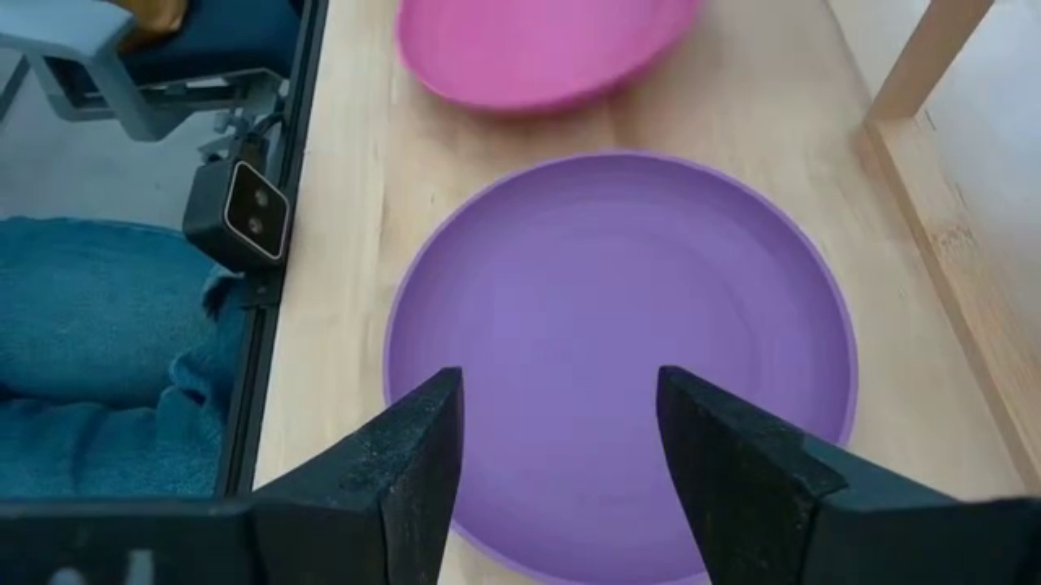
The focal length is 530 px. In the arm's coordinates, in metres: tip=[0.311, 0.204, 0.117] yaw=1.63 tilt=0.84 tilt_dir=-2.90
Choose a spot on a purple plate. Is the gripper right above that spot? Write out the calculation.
Purple plate: at (615, 267)
Where the gripper would land: (599, 474)
Error right in the image ≈ 0.015 m
Error up in the image ≈ 0.097 m
Image right, in the arm's axes = (cos(yaw), sin(yaw)) = (cos(1.63), sin(1.63)) = (-0.059, 0.998)
Image up, in the arm's axes = (-sin(yaw), cos(yaw)) = (-0.998, -0.059)
Move = error right × image right + error up × image up = 0.015 × (-0.059, 0.998) + 0.097 × (-0.998, -0.059) = (-0.098, 0.009) m
New position = tip + move = (0.311, 0.204) + (-0.098, 0.009) = (0.213, 0.213) m
Length of the move = √((-0.098)² + 0.009²) = 0.098 m
Lined up (within 0.02 m)? 0.098 ≥ 0.02, so no
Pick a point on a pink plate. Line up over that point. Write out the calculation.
Pink plate: at (508, 56)
Where the gripper would land: (599, 474)
Error right in the image ≈ -0.040 m
Error up in the image ≈ 0.254 m
Image right, in the arm's axes = (cos(yaw), sin(yaw)) = (cos(1.63), sin(1.63)) = (-0.059, 0.998)
Image up, in the arm's axes = (-sin(yaw), cos(yaw)) = (-0.998, -0.059)
Move = error right × image right + error up × image up = -0.040 × (-0.059, 0.998) + 0.254 × (-0.998, -0.059) = (-0.251, -0.055) m
New position = tip + move = (0.311, 0.204) + (-0.251, -0.055) = (0.060, 0.149) m
Length of the move = √((-0.251)² + (-0.055)²) = 0.257 m
Lined up already (within 0.02 m)? 0.257 ≥ 0.02, so no
